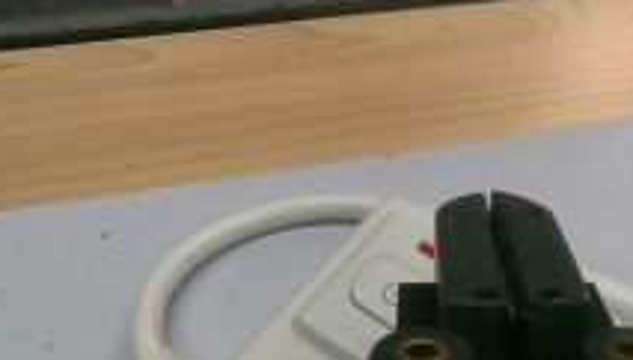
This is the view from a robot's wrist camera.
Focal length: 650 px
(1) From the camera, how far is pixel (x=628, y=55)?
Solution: The picture puts pixel (x=628, y=55) at a depth of 0.257 m.
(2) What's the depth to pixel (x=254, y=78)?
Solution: The z-distance from the camera to pixel (x=254, y=78) is 0.255 m.
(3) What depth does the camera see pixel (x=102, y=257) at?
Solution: In this image, the depth of pixel (x=102, y=257) is roughly 0.179 m.
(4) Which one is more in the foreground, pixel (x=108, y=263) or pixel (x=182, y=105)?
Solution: Depth-wise, of pixel (x=108, y=263) and pixel (x=182, y=105), the nearer is pixel (x=108, y=263).
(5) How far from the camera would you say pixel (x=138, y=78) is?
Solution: Pixel (x=138, y=78) is at a depth of 0.257 m.
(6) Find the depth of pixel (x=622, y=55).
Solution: The distance from the camera to pixel (x=622, y=55) is 0.257 m.
